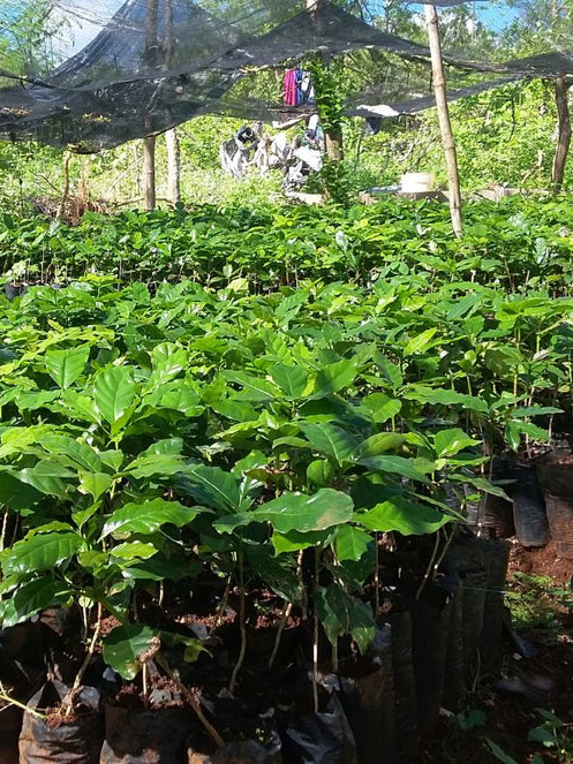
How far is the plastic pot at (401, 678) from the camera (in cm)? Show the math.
Opposite edges: (400, 611), (407, 763)
Real size ≈ 30.3 cm
Size in the image = √((407 − 400)² + (763 − 611)²) = 152 px
Focal length ≈ 920 px
Depth = focal length × real size / size in the image = 920 × 30.3 / 152 = 183.4 cm
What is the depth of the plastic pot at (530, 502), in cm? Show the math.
Opposite edges: (520, 465), (534, 548)
Real size ≈ 27.8 cm
Size in the image = √((534 − 520)² + (548 − 465)²) = 84 px
Depth = focal length × real size / size in the image = 920 × 27.8 / 84 = 304.5 cm
